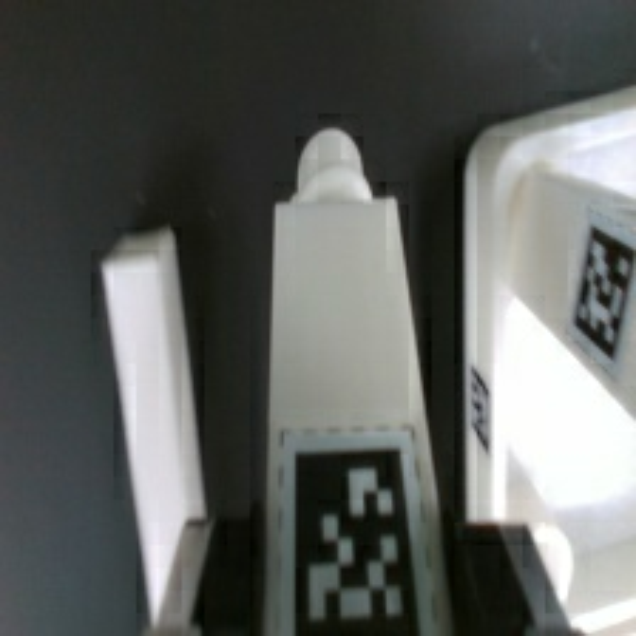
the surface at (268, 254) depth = 0.217 m
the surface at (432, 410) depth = 0.239 m
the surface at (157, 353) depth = 0.190 m
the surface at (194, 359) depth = 0.222 m
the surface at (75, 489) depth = 0.227 m
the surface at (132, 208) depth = 0.208 m
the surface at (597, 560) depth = 0.256 m
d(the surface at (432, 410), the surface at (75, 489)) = 0.185 m
